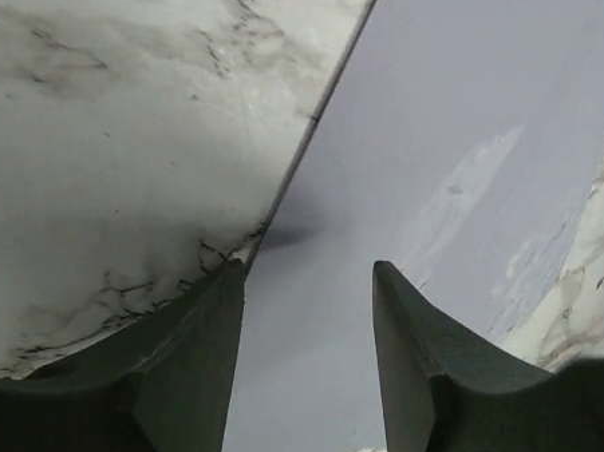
From where the camera stands, is the envelope at (473, 119) or the spot at pixel (83, 173) closer? Answer in a sentence. Answer: Between the envelope at (473, 119) and the spot at pixel (83, 173), the one that comes first in depth is the spot at pixel (83, 173).
I'd like the distance from the camera to the spot at pixel (281, 90). Measure in mm. Answer in a sentence. Answer: The spot at pixel (281, 90) appears at a camera distance of 132 mm.
How far from the camera would you say the spot at pixel (194, 242) is (mm)? Answer in a sentence. Answer: In camera coordinates, the spot at pixel (194, 242) has a depth of 142 mm.
In this image, is the spot at pixel (90, 35) over 200 mm away from the camera? Answer: no
Tell me the distance between the camera and the spot at pixel (401, 314). Measure in mm. Answer in a sentence. Answer: The range from the camera to the spot at pixel (401, 314) is 102 mm.
